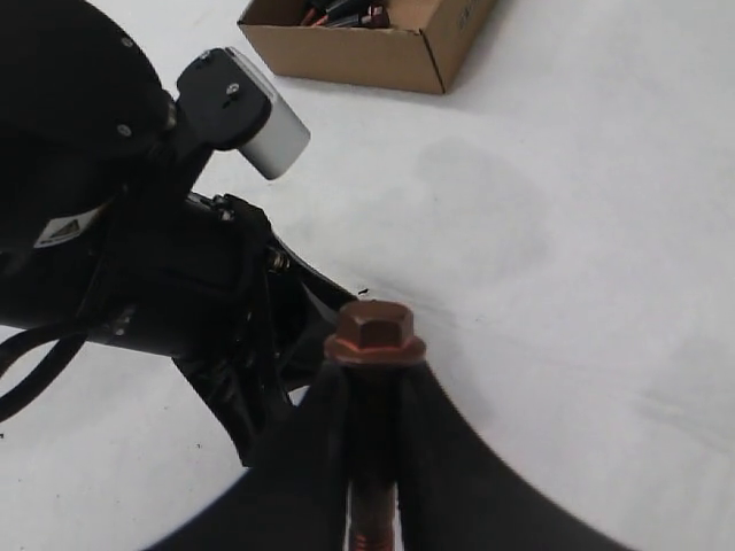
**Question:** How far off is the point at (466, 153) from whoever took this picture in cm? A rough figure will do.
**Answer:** 31 cm

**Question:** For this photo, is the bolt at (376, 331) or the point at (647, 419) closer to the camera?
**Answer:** the bolt at (376, 331)

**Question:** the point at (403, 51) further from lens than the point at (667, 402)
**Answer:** yes

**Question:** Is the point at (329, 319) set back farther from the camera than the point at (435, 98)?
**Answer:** no

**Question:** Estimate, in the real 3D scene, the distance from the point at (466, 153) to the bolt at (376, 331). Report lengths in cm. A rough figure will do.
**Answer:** 22 cm

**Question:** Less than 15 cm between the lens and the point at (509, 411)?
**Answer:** no

